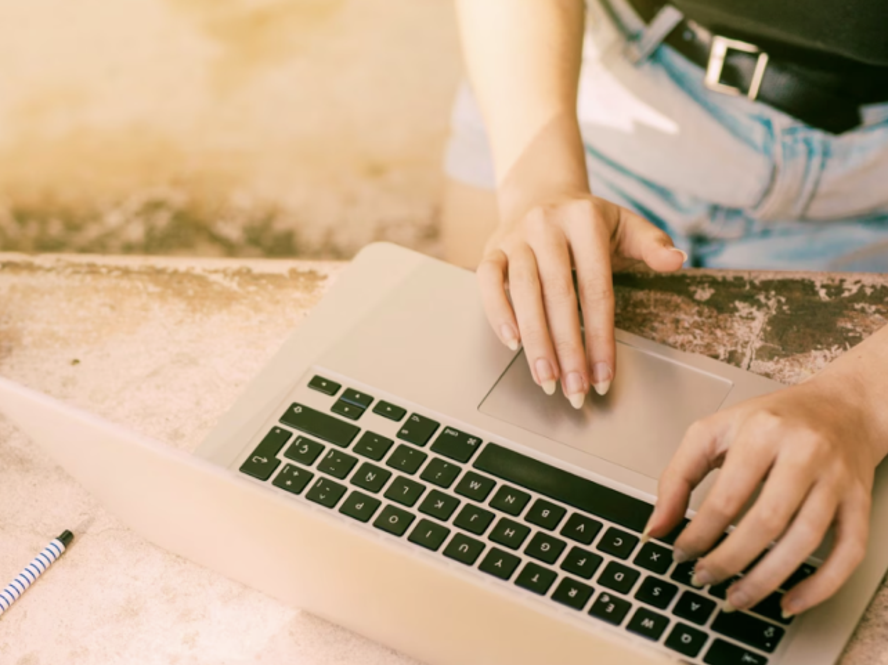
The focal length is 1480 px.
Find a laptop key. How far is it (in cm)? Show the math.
Pixel: (565, 487)
Edge pixels: (479, 455), (648, 519)
Apparent size = √((648 - 479)² + (519 - 455)²) = 181 px
True size ≈ 8.6 cm
Distance = focal length × true size / apparent size = 1480 × 8.6 / 181 = 70.3 cm
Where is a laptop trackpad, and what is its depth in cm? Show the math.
Pixel: (618, 414)
Edge pixels: (479, 411), (717, 408)
Apparent size = √((717 - 479)² + (411 - 408)²) = 238 px
True size ≈ 11.9 cm
Distance = focal length × true size / apparent size = 1480 × 11.9 / 238 = 74.0 cm
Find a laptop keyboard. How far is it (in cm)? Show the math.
Pixel: (516, 528)
Edge pixels: (282, 418), (775, 647)
Apparent size = √((775 - 282)² + (647 - 418)²) = 544 px
True size ≈ 25.5 cm
Distance = focal length × true size / apparent size = 1480 × 25.5 / 544 = 69.4 cm
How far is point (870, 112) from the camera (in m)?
0.902
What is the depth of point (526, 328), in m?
0.751
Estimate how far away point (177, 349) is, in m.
0.828
